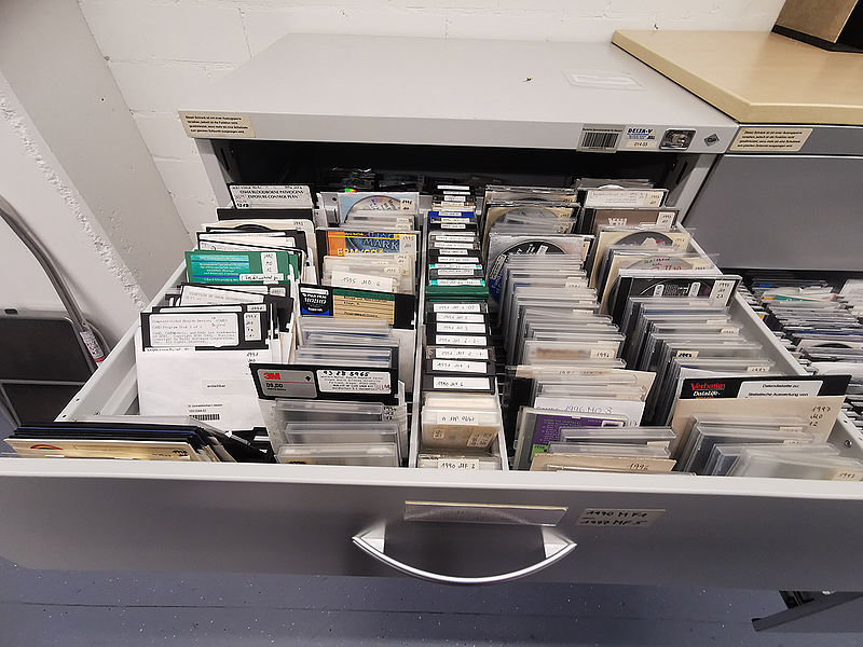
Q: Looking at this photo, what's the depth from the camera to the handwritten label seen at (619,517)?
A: Close to 462 millimetres.
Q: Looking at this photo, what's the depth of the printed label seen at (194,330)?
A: Close to 611 millimetres.
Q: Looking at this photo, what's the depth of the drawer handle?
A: Close to 498 millimetres.
